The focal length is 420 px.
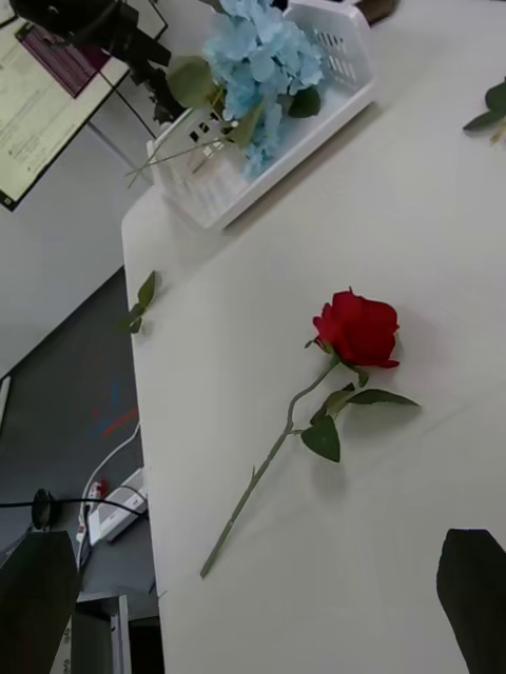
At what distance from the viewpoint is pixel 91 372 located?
2.333 m

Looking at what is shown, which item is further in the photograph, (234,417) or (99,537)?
(99,537)

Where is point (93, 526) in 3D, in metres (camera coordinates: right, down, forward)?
(-0.589, 0.718, 1.571)

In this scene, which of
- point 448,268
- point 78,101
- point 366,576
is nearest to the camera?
point 366,576

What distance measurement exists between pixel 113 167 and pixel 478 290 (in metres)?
2.385

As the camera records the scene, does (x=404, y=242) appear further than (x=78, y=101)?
No

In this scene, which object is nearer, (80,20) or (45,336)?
(80,20)

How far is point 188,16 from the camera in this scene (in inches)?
78.10

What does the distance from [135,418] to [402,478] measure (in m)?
1.670

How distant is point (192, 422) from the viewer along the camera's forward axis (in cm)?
51.7

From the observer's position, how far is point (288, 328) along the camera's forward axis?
495 mm

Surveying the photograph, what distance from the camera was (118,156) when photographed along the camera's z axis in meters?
2.256

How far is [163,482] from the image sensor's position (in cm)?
49.7

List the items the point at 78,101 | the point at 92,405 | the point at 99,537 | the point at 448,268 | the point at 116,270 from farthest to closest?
the point at 116,270 > the point at 92,405 > the point at 78,101 > the point at 99,537 > the point at 448,268

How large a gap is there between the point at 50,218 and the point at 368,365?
2.505 metres

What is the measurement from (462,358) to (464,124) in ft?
1.011

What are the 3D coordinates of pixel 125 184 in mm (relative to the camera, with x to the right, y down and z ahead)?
(-717, -907, 2432)

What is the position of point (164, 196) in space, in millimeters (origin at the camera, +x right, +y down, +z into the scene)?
(-127, -219, 638)

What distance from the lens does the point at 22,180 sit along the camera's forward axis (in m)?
1.749

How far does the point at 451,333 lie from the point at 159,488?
0.366 m

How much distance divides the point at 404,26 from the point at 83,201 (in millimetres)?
2140

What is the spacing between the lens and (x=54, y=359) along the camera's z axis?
271.1cm

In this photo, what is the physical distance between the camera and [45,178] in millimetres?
2257
